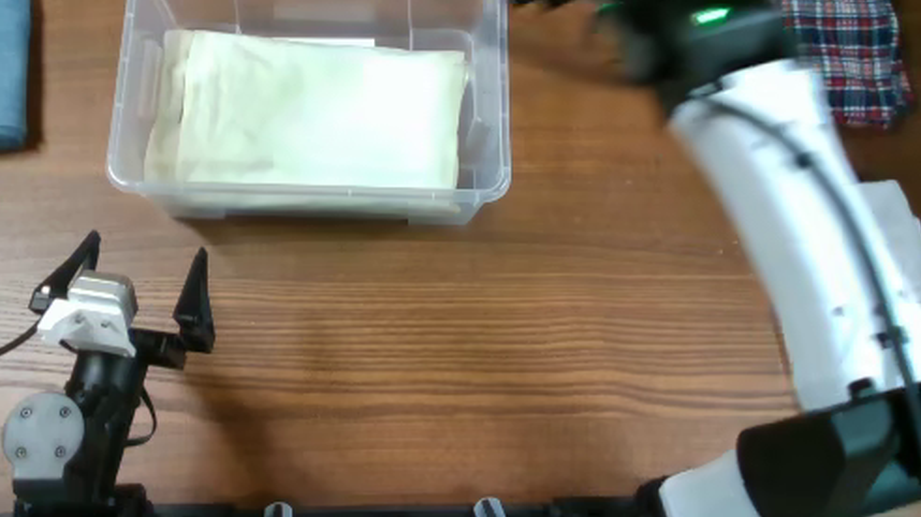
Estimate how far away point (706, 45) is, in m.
0.462
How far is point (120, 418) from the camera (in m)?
0.672
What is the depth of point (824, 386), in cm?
41.8
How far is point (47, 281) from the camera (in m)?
0.704
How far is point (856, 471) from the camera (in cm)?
39.9
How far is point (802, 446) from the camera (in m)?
0.425
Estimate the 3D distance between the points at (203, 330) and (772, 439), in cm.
42.7
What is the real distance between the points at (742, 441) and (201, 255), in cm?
44.2
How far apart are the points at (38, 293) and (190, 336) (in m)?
0.128
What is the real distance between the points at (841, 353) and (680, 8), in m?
0.198
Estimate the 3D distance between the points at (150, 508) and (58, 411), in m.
0.163
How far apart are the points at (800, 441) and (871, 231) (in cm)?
11.1
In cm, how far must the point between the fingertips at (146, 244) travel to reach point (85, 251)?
5.2
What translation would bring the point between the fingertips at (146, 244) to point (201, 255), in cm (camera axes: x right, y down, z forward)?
5.0, 0.9, -1.5
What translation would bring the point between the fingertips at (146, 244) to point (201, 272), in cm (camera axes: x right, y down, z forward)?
5.1, 2.3, -1.7
